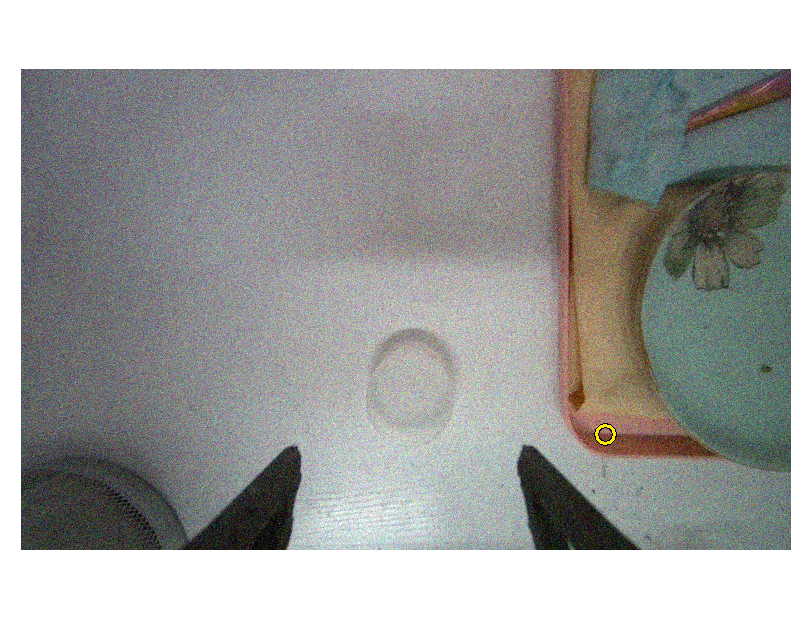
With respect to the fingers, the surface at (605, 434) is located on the right.
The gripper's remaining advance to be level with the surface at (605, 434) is 9 cm.
